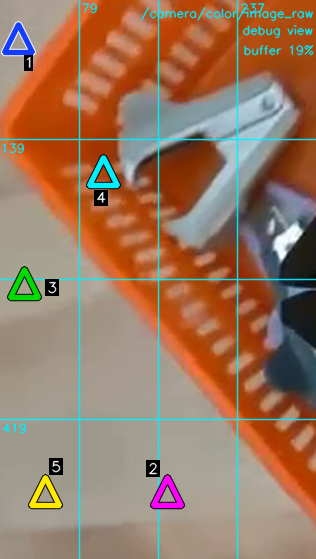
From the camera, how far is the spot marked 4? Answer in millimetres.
214 mm from the camera.
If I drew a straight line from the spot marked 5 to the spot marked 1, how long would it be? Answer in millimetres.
It's about 188 mm.
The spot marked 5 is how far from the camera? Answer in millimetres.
About 280 mm from the camera.
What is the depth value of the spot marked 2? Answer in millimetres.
250 mm from the camera.
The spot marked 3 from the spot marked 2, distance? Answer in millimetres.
Somewhere around 105 mm.
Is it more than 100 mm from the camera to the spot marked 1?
yes
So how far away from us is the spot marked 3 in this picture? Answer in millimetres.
273 mm or so.
